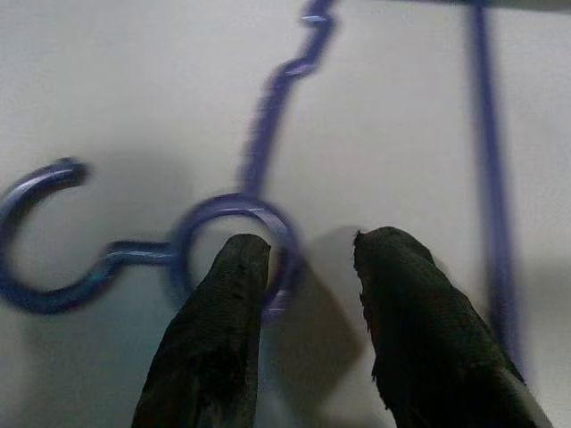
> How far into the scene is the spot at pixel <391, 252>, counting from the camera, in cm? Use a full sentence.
The camera is separated from the spot at pixel <391, 252> by 7.8 cm.
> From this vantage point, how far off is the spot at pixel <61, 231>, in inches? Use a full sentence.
In this image, the depth of the spot at pixel <61, 231> is roughly 4.5 in.
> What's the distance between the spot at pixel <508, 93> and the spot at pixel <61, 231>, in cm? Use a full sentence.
distance from the spot at pixel <508, 93> to the spot at pixel <61, 231> is roughly 16.6 cm
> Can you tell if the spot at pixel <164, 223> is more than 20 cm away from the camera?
no
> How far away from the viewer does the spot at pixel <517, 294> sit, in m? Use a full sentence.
In this image, the depth of the spot at pixel <517, 294> is roughly 0.106 m.
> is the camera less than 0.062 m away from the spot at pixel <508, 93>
no
